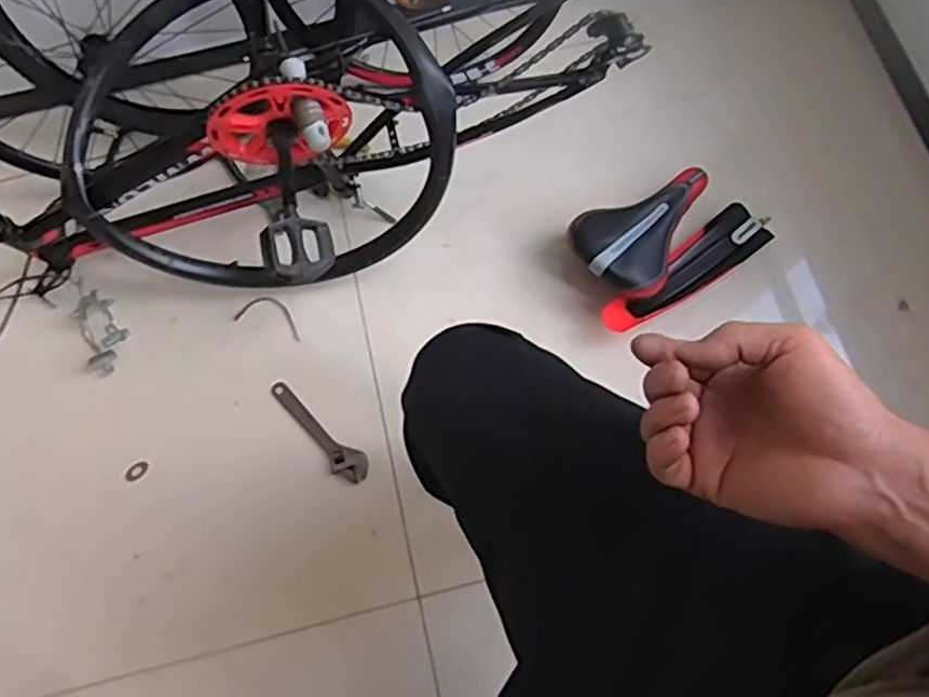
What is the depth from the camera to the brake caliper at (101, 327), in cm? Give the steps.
Edges: (91, 290), (112, 372)
Physical size parallel to the image plane ≈ 12.8 cm
Size in pixels = sqrt((112 - 91)^2 + (372 - 290)^2) = 85 px
Focal length ≈ 720 px
Distance = focal length * physical size / size in pixels = 720 * 12.8 / 85 = 108.4 cm
